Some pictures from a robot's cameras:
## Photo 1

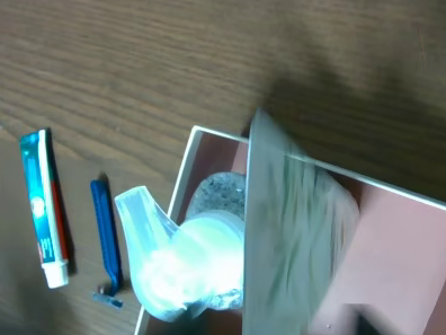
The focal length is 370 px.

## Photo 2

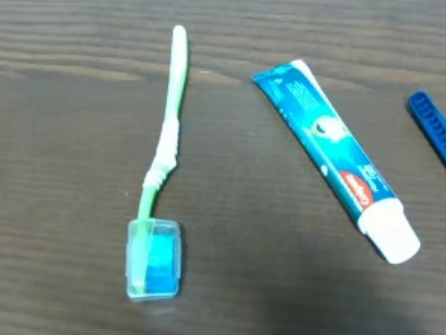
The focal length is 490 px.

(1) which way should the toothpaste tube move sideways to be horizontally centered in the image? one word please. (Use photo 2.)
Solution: left
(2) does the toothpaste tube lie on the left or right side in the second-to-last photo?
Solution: left
